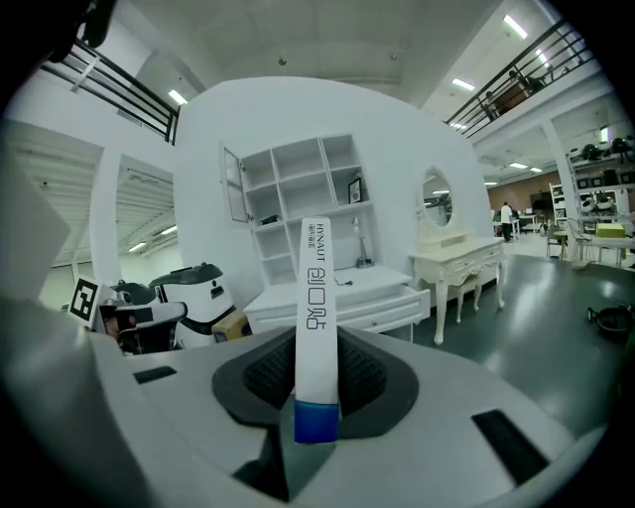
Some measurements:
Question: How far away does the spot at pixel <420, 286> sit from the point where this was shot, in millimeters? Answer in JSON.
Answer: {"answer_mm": 1316}

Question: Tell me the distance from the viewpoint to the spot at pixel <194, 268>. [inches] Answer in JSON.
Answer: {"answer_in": 38.4}

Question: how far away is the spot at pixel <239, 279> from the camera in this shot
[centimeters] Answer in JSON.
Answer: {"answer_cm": 142.2}

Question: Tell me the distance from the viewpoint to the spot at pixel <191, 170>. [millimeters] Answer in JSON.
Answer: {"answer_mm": 1329}

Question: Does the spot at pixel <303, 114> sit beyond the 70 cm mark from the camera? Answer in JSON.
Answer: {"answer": true}

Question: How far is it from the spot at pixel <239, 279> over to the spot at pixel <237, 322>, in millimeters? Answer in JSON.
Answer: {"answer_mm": 669}

